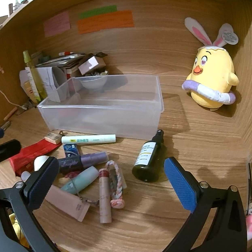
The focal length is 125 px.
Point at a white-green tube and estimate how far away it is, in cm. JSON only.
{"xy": [88, 139], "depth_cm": 23.4}
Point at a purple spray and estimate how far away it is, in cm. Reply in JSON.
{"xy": [82, 161], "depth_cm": 19.1}
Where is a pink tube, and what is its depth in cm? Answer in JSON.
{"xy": [68, 203], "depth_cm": 13.7}
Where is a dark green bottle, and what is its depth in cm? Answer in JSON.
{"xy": [148, 159], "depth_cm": 15.7}
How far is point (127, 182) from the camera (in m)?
0.176
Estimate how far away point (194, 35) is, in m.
0.246
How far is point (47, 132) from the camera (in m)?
0.296
